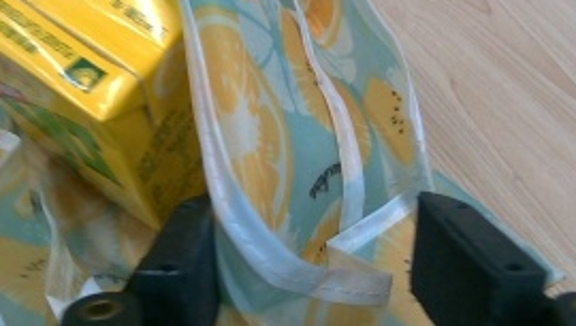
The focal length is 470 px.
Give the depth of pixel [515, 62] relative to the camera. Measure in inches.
9.7 inches, roughly.
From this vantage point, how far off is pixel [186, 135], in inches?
Close to 5.3 inches.
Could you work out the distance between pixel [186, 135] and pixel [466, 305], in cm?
I'd say 8.8 centimetres.
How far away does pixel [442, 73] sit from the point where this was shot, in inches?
The camera is 9.4 inches from pixel [442, 73].
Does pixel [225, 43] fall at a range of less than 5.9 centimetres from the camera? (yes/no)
no
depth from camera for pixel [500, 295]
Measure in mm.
Its depth is about 69 millimetres.
